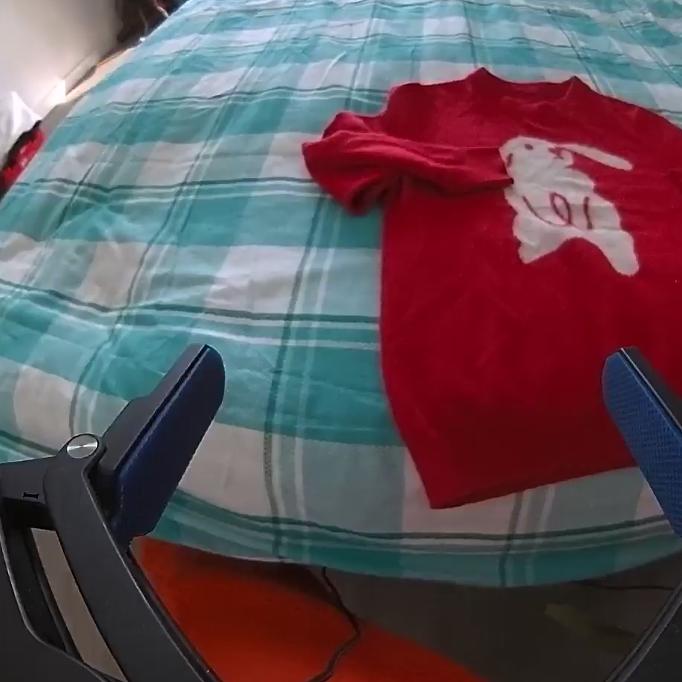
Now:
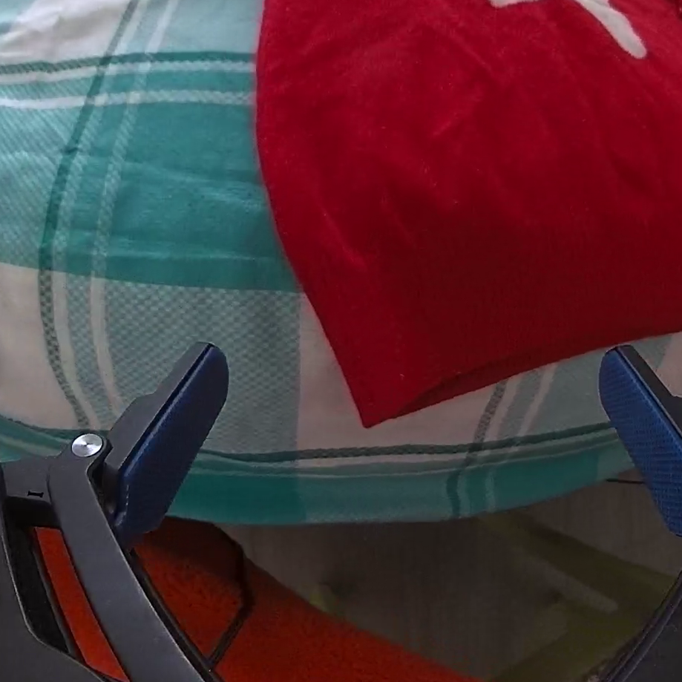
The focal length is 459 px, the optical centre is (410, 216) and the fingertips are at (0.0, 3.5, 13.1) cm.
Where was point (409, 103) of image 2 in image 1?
[464, 346]
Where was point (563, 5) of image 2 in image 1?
[576, 248]
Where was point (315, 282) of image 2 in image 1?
[412, 442]
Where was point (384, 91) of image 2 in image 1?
[451, 340]
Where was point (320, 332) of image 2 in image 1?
[415, 466]
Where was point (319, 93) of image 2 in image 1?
[415, 344]
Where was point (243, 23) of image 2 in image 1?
[370, 295]
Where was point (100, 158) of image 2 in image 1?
[296, 377]
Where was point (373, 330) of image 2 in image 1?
[439, 465]
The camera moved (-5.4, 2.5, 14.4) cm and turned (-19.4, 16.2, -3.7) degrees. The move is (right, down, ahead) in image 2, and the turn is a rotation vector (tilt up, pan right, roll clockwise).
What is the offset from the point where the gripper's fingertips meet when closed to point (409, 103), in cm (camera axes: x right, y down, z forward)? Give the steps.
Match in image 1: (464, 346)
Lens distortion: too large to triangulate
Estimated depth ≈ 17.1 cm
Right of the camera = (x - centre x) * depth / focal length = (409 - 410) * 17.1 / 459 = 0.0 cm
Down from the camera = (y - centre y) * depth / focal length = (103 - 216) * 17.1 / 459 = -4.2 cm
Offset = (right, down, depth) - fingertips = (0.0, -4.2, 17.1) - (0.0, 3.5, 13.1) = (0.0, -7.7, 4.0) cm
Between the fingers? no
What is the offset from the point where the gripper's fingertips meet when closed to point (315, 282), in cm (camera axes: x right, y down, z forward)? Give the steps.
Match in image 1: (412, 442)
Lens distortion: significant, but it mostly cancels in the depth
Without the rotation = (412, 442) rotated by (19.4, -16.2, 3.7) degrees = (275, 271)
Shift in x = 275 - 315 = -40 px
Pixels from centre = 275 - 410 = -135 px
Depth = (focal length * move right - pixels from centre * move ahead) / shift = (459 * (-5.4) - (-135) * 14.4) / (-40) = (-2478.6 - (-1944)) / (-40) = -534.6 / (-40) = 13.4 cm
Right of the camera = (x - centre x) * depth / focal length = (315 - 410) * 13.4 / 459 = -2.8 cm
Down from the camera = (y - centre y) * depth / focal length = (282 - 216) * 13.4 / 459 = 1.9 cm
Offset = (right, down, depth) - fingertips = (-2.8, 1.9, 13.4) - (0.0, 3.5, 13.1) = (-2.8, -1.6, 0.3) cm
Between the fingers? maybe
